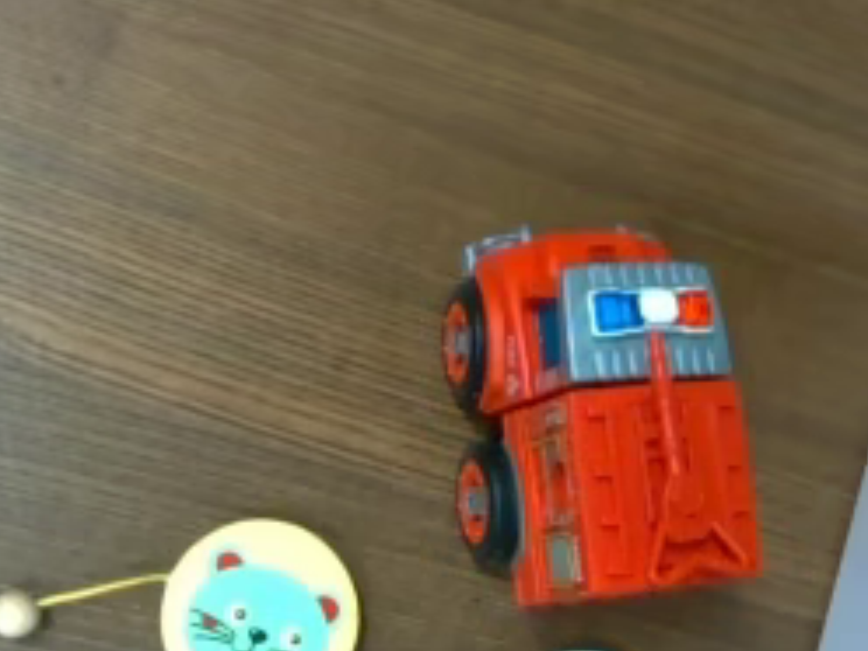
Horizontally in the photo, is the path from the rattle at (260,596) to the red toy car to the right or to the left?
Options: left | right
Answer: right
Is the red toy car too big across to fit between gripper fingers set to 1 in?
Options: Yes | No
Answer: Yes
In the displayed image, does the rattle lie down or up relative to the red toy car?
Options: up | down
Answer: down
